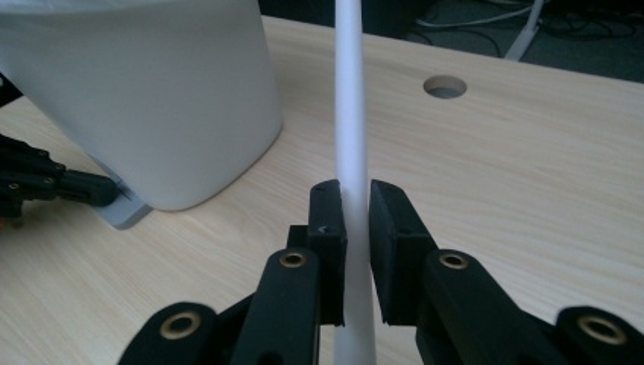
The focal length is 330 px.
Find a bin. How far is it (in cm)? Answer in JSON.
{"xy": [152, 99], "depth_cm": 22.6}
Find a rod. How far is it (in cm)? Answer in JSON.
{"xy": [353, 130], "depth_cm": 12.3}
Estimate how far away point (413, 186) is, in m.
0.295
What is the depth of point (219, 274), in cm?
26.2
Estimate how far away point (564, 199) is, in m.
0.268
